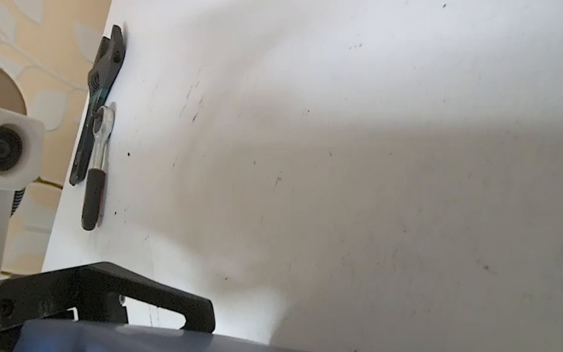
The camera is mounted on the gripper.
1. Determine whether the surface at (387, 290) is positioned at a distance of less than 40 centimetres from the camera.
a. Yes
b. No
a
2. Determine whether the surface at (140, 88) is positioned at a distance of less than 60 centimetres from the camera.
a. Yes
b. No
a
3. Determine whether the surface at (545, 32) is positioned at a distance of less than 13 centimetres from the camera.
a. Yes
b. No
b
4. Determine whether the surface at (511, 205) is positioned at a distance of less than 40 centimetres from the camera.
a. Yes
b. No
a
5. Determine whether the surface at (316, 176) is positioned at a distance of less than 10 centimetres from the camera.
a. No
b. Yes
a
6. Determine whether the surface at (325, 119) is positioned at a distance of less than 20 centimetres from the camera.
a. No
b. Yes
a
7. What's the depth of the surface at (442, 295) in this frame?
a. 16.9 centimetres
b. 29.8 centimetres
a
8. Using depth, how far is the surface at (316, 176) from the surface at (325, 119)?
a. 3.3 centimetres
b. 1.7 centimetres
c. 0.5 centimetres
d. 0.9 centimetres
a
